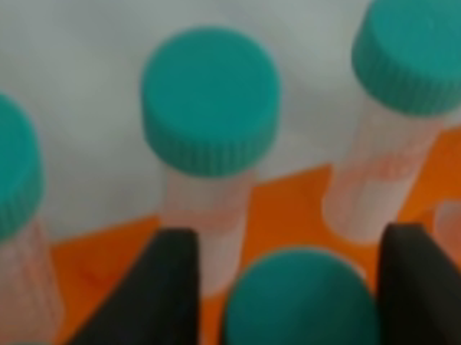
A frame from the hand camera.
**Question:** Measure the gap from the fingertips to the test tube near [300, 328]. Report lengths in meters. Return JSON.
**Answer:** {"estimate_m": 0.019}

